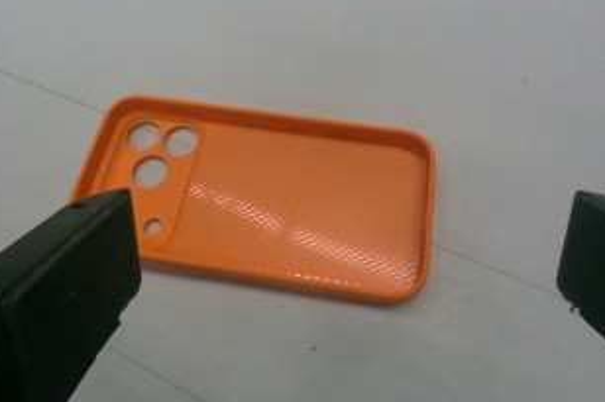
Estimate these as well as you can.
Measured across, the orange phone case comes to 3.0 in.
The distance from the camera to the orange phone case is 7.4 in.
The actual length of the orange phone case is close to 6.2 in.
